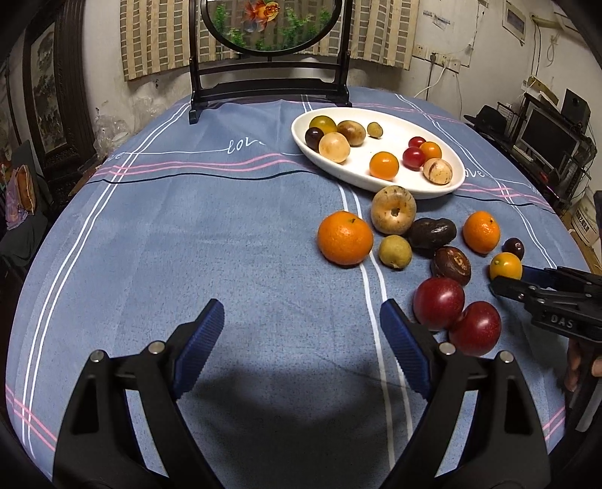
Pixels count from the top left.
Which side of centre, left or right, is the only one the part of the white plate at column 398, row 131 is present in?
right
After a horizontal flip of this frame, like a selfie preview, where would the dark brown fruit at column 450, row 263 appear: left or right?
left
